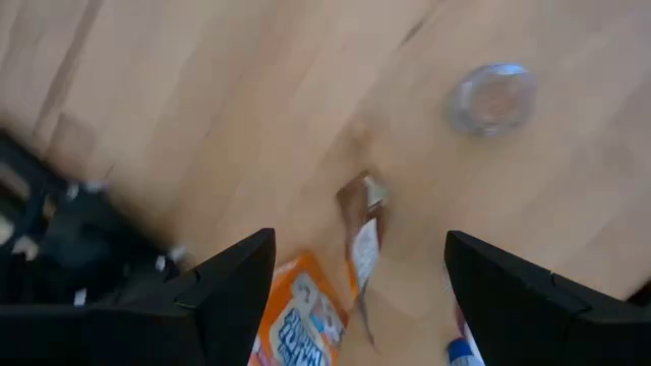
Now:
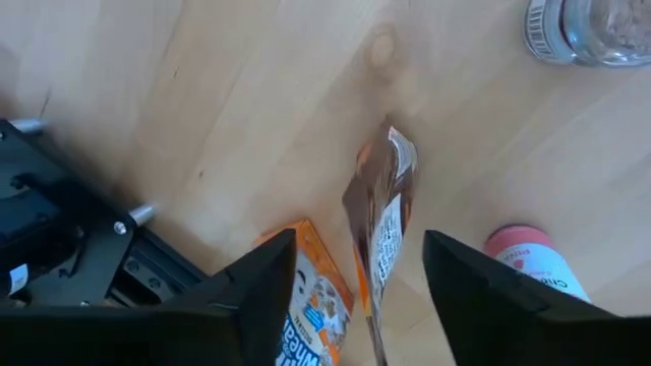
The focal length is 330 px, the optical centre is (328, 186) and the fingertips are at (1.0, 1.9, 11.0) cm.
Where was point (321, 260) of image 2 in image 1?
[322, 282]
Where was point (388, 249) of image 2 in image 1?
[366, 255]
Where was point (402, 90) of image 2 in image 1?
[374, 154]
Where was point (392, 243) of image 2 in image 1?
[370, 252]
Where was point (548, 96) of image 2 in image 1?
[469, 156]
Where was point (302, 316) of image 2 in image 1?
[308, 319]
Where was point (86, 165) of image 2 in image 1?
[136, 216]
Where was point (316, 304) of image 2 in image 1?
[318, 313]
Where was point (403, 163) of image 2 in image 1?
[374, 196]
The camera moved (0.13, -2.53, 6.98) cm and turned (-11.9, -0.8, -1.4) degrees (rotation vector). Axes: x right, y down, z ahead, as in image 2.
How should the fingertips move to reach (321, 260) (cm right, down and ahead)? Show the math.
In image 1: (322, 282)
Lens distortion: small
Corrected for the turn = (322, 282) rotated by (11.9, 0.8, 1.4) degrees = (325, 211)
Parallax in y = 211 - 260 = -49 px
Pixels from centre = 211 - 186 = 25 px
Depth = (focal length × move down - pixels from centre × move ahead) / parallax = (330 × (-2.53) - 25 × 6.98) / (-49) = (-834.9 - 174.5) / (-49) = -1009.4 / (-49) = 20.6 cm
Right of the camera = (x - centre x) × depth / focal length = (321 - 328) × 20.6 / 330 = -0.4 cm
Down from the camera = (y - centre y) × depth / focal length = (260 - 186) × 20.6 / 330 = 4.6 cm
From the fingertips = (right, down, depth) - fingertips = (-0.4, 4.6, 20.6) - (1.0, 1.9, 11.0) = (-1.4, 2.7, 9.6) cm
Between the fingers? no
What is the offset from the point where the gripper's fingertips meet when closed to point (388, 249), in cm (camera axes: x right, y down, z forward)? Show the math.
In image 1: (366, 255)
Lens distortion: small
Corrected for the turn = (366, 255) rotated by (11.9, 0.8, 1.4) degrees = (369, 186)
Parallax in y = 186 - 249 = -63 px
Pixels from centre = 186 - 186 = 0 px
Depth = (focal length × move down - pixels from centre × move ahead) / parallax = (330 × (-2.53) - 0 × 6.98) / (-63) = (-834.9 - 0) / (-63) = -834.9 / (-63) = 13.3 cm
Right of the camera = (x - centre x) × depth / focal length = (388 - 328) × 13.3 / 330 = 2.4 cm
Down from the camera = (y - centre y) × depth / focal length = (249 - 186) × 13.3 / 330 = 2.5 cm
From the fingertips = (right, down, depth) - fingertips = (2.4, 2.5, 13.3) - (1.0, 1.9, 11.0) = (1.4, 0.6, 2.3) cm
Between the fingers? no
